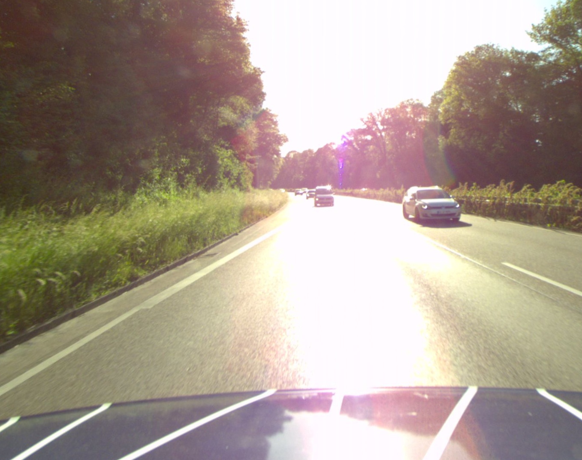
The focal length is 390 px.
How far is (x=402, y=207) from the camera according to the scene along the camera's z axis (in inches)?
740

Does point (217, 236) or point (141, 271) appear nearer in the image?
point (141, 271)

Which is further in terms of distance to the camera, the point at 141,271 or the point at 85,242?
the point at 141,271

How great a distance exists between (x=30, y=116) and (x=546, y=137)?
49780 millimetres

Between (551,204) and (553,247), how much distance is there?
5132 mm

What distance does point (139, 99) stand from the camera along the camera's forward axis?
20200 millimetres

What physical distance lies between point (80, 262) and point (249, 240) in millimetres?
7586

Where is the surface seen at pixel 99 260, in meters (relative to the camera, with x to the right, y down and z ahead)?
(-2.80, 0.42, 6.38)

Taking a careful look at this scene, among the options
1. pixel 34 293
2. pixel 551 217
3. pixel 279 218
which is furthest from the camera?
pixel 279 218

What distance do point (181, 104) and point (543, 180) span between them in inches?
1673

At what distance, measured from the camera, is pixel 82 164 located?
13330mm

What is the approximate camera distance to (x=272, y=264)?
30.0 ft

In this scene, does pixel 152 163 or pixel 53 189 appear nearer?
pixel 53 189

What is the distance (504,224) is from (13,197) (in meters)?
15.4

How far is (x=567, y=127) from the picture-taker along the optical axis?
4013cm

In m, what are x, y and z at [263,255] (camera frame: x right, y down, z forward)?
(-0.64, 0.62, 10.56)

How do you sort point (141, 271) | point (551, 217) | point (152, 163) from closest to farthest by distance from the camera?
point (141, 271), point (551, 217), point (152, 163)

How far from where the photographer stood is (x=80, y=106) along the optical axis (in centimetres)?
1511

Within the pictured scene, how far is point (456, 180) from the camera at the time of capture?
2530 inches

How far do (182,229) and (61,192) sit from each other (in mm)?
3252

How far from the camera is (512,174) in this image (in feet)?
174

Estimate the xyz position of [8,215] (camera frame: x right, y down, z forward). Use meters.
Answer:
(-5.43, -0.35, 8.47)

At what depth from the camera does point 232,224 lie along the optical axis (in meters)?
15.3
